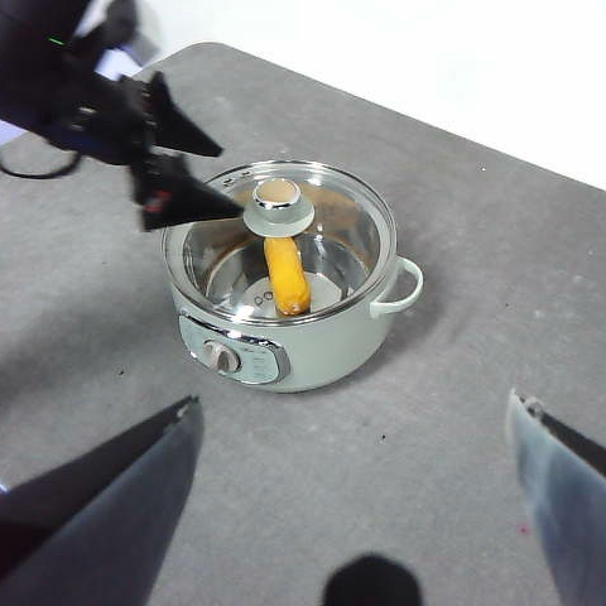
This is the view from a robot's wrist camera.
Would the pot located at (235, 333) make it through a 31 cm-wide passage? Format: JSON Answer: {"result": true}
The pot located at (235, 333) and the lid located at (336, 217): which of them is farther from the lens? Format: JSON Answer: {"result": "lid"}
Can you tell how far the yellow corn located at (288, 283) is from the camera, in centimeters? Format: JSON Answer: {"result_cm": 59.7}
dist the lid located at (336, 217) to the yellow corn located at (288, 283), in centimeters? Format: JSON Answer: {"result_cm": 10.7}
